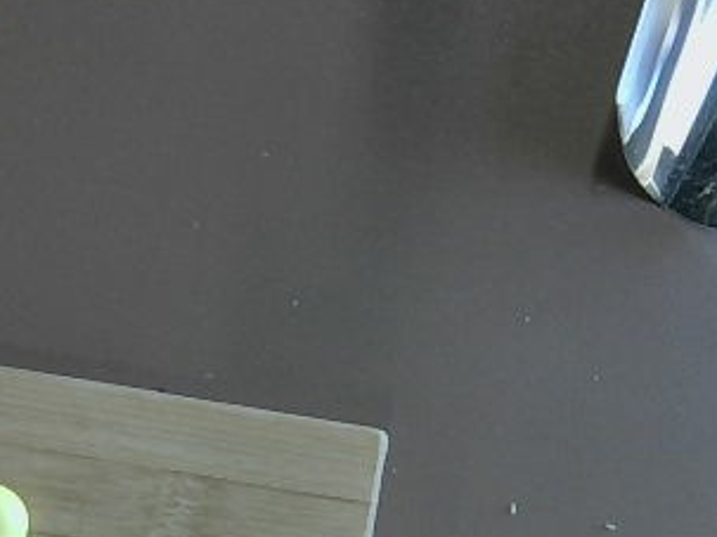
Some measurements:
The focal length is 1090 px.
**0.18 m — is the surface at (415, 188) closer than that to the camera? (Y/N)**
N

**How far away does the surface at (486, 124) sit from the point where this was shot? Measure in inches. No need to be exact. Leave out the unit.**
13

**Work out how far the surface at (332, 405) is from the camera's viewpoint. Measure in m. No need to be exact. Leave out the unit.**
0.32

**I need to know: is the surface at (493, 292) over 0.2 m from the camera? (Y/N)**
Y

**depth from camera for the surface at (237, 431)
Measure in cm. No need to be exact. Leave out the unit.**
30

